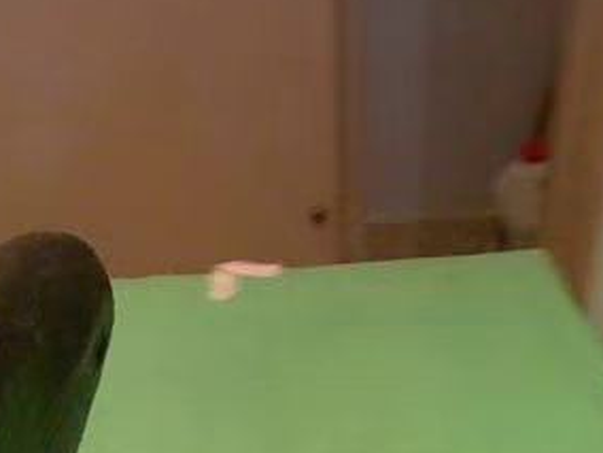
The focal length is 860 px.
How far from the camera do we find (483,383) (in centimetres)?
51.9

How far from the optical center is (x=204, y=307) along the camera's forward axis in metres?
0.600

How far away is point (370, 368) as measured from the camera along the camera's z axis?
21.07 inches

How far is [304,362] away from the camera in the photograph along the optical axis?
541 mm

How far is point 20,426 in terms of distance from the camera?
0.074 m

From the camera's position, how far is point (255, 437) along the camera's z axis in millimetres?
485

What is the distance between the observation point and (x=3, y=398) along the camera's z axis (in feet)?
0.234

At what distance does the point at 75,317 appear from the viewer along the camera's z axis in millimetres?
89

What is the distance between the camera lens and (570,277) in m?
0.596
